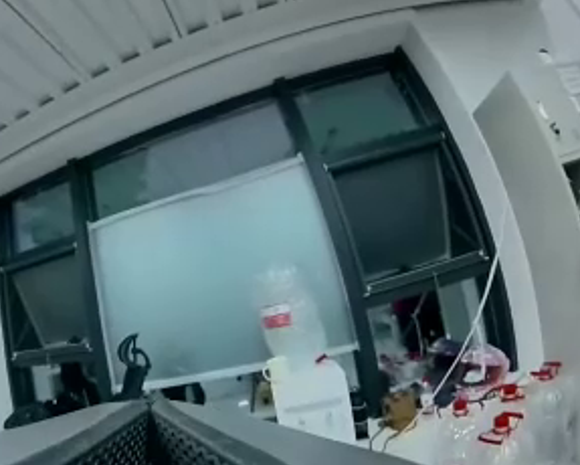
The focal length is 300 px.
farther from camera: the point at (176,241) or the point at (372,122)?
point at (372,122)

What distance separates the point at (197,294) from the camera (metres)? Round it. Digits only.
1.8

Give me the direct distance from the point at (417,156) to the point at (261,75). Give it in metres. Round it. Digits only.
1.1

Along the viewing direction, how far away is the point at (267,11) (metres)? Round it. Digits only.
1.8

What is the distance between the camera and the point at (417,156) (metres)? Round it. Digits only.
2.1

Tell me how far it is between the point at (267,11) and the point at (176,241). Give it in metres. Round it. Digits only.
1.6

